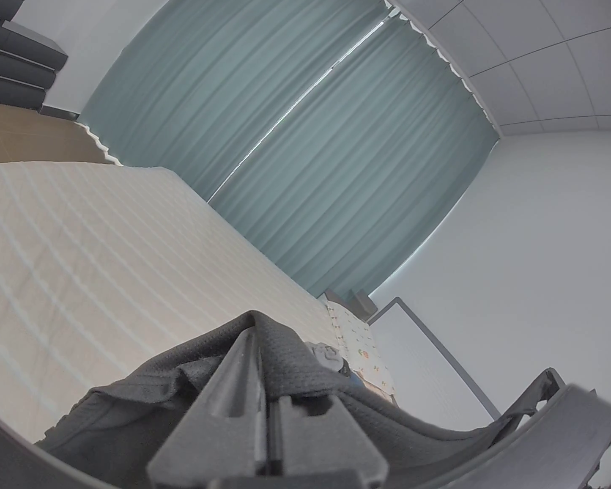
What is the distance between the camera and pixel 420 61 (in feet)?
4.964

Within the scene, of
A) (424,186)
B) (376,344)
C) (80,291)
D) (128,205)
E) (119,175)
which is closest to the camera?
(80,291)

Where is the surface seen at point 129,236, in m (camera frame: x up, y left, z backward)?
(0.013, 0.550, -0.551)

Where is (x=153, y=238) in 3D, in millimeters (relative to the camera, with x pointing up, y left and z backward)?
(9, 530, -653)

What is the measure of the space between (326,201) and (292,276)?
28.15 inches

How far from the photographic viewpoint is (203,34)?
1187 mm

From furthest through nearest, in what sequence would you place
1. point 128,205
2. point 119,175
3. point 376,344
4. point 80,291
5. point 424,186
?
point 424,186
point 376,344
point 119,175
point 128,205
point 80,291

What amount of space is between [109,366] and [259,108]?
5.786 feet

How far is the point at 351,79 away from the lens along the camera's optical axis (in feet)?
4.925

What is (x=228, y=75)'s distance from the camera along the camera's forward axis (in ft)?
4.428

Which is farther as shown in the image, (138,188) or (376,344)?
(376,344)

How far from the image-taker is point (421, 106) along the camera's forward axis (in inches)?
64.84

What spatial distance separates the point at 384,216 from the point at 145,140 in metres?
2.189

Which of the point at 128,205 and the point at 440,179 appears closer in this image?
the point at 128,205

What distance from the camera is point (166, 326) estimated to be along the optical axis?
466 mm

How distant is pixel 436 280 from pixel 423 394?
860 mm

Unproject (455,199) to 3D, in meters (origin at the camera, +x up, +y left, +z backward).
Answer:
(0.404, -1.501, -1.965)

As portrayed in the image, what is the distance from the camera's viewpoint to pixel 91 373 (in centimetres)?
24.0

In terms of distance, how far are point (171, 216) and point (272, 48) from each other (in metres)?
1.573

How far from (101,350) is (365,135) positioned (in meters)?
1.971

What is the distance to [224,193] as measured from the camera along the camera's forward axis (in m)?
1.647

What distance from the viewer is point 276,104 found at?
1.488 m

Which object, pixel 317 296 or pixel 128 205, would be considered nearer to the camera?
pixel 128 205
